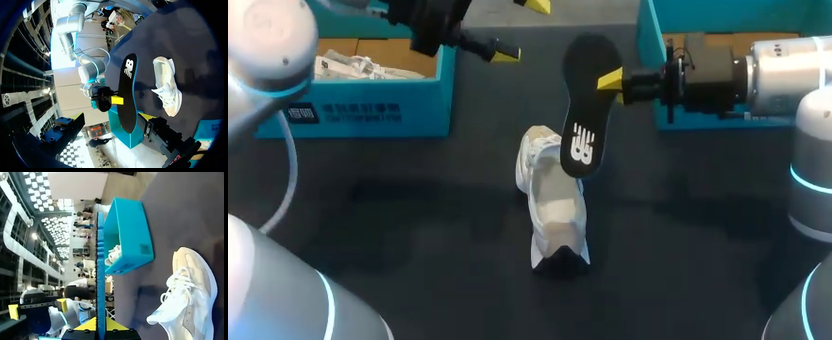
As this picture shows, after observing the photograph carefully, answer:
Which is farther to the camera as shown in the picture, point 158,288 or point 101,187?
point 101,187

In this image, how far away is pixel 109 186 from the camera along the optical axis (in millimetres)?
4430

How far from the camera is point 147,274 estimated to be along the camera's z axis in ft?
1.629

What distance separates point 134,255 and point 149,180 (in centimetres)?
198.7

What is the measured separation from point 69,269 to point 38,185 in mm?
5413

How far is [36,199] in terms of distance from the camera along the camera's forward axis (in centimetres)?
528.3

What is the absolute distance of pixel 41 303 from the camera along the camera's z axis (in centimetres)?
22.8

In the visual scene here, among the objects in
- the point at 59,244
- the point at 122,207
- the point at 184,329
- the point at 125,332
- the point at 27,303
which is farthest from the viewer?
the point at 59,244

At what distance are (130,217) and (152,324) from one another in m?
0.416

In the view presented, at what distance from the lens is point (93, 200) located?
6.018 metres

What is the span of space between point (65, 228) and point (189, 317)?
769.3 centimetres

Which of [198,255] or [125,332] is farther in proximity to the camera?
[198,255]

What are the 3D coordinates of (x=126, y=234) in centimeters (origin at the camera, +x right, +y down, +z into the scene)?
(5.7, -8.4, 44.7)

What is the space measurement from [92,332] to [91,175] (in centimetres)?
592.4

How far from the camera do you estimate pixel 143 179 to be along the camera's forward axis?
1922 millimetres

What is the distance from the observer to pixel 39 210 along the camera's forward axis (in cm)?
612.4

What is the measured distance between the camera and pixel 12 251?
4.343m

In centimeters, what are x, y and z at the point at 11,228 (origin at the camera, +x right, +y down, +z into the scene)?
(-489.5, -165.1, 419.4)

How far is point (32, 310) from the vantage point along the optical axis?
0.205m

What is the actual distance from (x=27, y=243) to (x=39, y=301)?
24.317 feet

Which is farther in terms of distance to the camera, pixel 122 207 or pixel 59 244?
pixel 59 244

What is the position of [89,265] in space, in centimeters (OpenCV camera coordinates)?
(-59.2, 23.7, 304.3)

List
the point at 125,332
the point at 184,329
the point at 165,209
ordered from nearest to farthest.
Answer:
the point at 125,332
the point at 184,329
the point at 165,209
